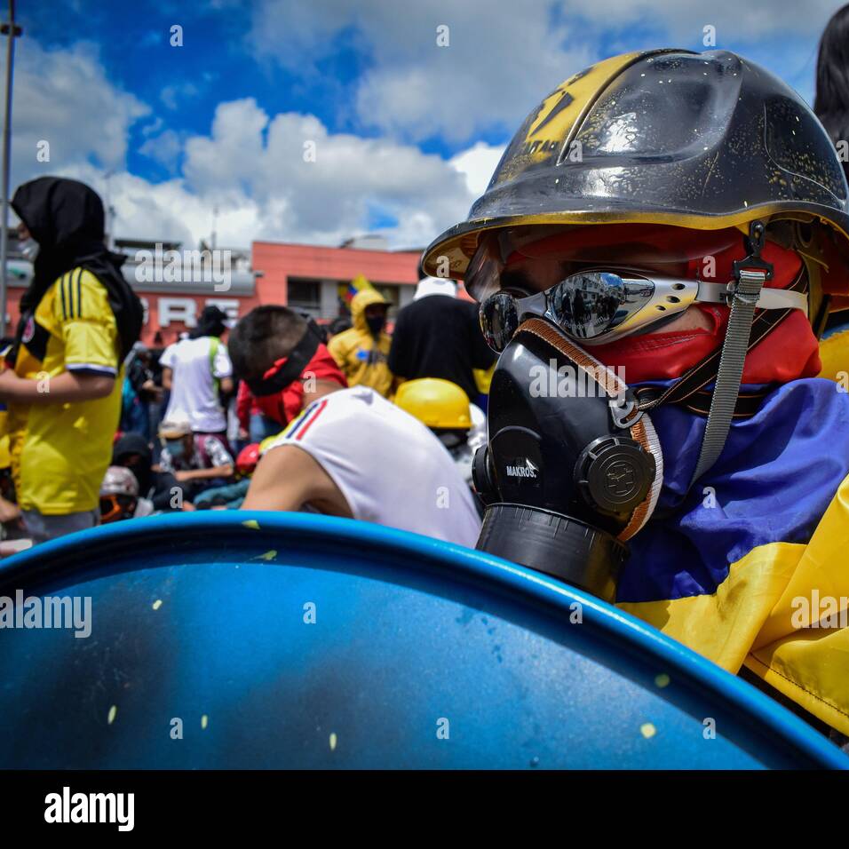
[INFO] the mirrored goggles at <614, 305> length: 7.5 in.
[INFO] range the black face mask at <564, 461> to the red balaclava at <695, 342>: 4.3 in.
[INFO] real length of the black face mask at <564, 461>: 6.2 in.
